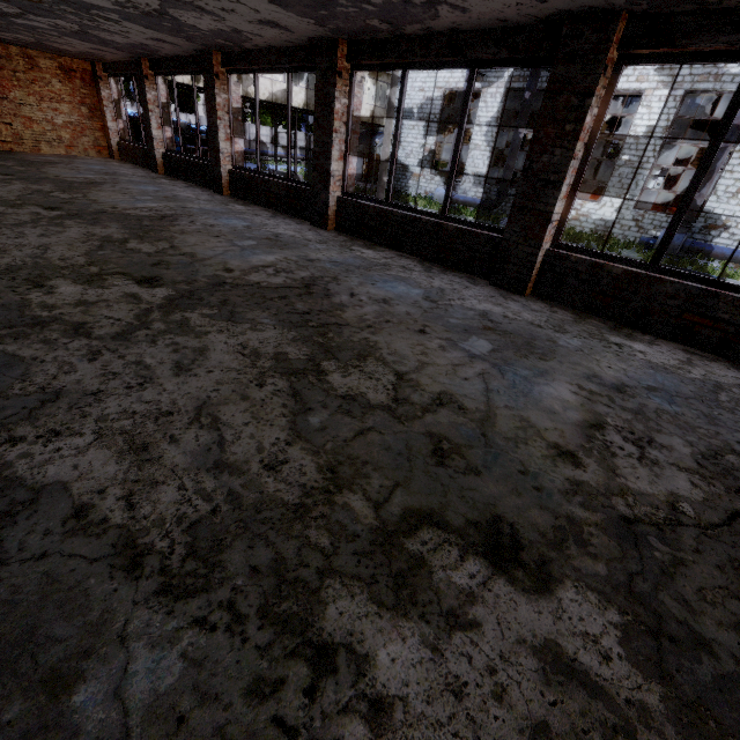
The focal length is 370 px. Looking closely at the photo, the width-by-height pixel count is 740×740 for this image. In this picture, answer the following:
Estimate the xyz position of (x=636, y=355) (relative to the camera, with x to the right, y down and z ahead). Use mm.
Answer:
(2980, -162, 4137)

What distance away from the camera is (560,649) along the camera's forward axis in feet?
4.83

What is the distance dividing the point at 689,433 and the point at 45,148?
68.6ft

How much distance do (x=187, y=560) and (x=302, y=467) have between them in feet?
2.33

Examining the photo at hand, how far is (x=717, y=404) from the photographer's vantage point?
3.39 metres

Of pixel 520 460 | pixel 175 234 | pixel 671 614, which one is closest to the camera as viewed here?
pixel 671 614

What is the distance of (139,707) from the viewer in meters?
1.18

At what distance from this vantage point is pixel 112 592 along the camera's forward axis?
4.78 feet

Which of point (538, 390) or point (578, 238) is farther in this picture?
point (578, 238)

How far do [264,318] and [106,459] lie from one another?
2.09 meters

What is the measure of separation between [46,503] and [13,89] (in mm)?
19034

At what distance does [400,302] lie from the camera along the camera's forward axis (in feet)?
15.4

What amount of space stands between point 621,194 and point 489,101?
9.95m

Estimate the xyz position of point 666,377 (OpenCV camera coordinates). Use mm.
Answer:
(3000, 76, 3742)

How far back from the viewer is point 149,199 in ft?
28.5

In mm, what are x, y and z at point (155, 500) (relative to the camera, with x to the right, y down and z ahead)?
(-1063, 645, 1834)

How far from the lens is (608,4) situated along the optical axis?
12.7 ft

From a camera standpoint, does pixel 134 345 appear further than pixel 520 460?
Yes

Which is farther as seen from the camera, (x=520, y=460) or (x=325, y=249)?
(x=325, y=249)

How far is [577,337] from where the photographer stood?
14.4 ft

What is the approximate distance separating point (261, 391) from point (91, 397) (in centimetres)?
107

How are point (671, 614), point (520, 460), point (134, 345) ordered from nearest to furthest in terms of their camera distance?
point (671, 614), point (520, 460), point (134, 345)

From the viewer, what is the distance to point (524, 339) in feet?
13.6
